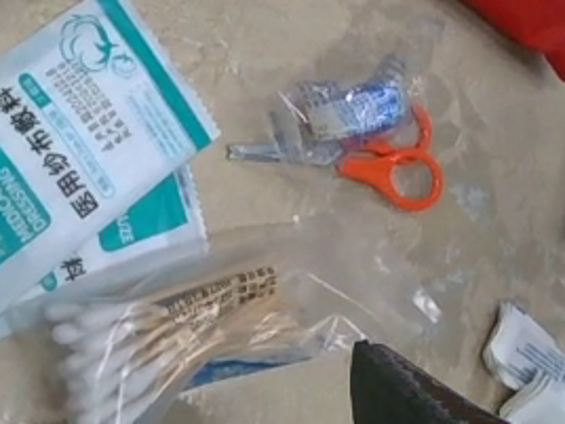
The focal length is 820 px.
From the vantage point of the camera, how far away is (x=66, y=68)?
0.240 m

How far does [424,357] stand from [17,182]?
6.87 inches

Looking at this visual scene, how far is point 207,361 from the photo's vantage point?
25.5cm

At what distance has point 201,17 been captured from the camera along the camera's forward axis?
272mm

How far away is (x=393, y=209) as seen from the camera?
318mm

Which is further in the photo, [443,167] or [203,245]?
[443,167]

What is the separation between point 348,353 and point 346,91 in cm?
9.7

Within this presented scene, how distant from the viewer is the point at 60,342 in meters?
0.230

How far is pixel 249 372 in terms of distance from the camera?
10.76 inches

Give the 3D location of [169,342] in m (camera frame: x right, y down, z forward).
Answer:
(-0.033, 0.038, 0.239)

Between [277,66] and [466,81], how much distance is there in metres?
0.093

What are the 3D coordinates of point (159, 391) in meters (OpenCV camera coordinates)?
(-0.037, 0.053, 0.239)

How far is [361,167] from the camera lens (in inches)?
12.00

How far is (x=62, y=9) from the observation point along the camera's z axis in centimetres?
24.4

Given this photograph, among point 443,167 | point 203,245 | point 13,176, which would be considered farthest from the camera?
point 443,167

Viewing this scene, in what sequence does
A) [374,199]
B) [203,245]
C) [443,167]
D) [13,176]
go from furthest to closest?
[443,167] → [374,199] → [203,245] → [13,176]

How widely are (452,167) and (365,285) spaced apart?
6.5cm

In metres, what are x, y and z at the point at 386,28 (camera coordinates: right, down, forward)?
(0.039, -0.069, 0.318)

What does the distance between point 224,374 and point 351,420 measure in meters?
0.061

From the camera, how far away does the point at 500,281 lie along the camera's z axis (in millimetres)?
351

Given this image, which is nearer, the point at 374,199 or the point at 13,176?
the point at 13,176

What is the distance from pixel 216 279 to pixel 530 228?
0.546 ft

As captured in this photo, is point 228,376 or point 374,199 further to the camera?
point 374,199
